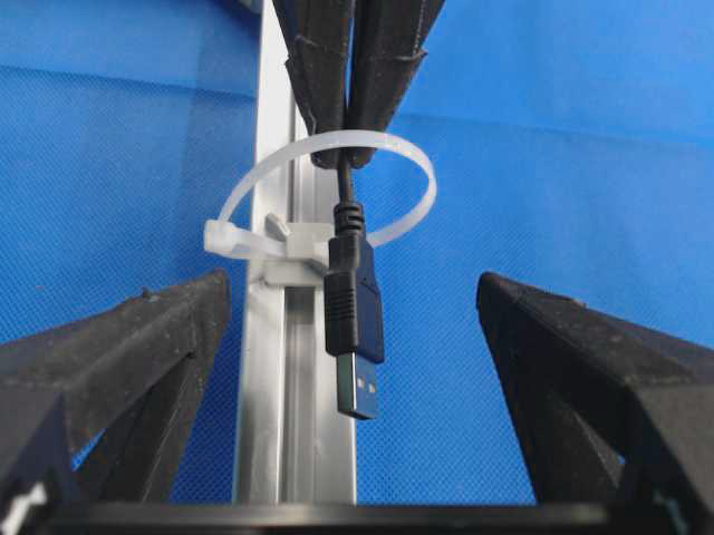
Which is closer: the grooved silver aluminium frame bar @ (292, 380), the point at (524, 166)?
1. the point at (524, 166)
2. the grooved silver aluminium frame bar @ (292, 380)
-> 2
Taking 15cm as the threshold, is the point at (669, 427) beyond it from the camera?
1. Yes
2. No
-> 2
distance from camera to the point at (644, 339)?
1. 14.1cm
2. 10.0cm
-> 2
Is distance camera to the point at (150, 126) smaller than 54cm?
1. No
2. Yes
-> 2
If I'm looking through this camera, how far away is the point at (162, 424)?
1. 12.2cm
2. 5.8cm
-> 1
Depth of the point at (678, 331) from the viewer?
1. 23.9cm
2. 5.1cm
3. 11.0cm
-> 1
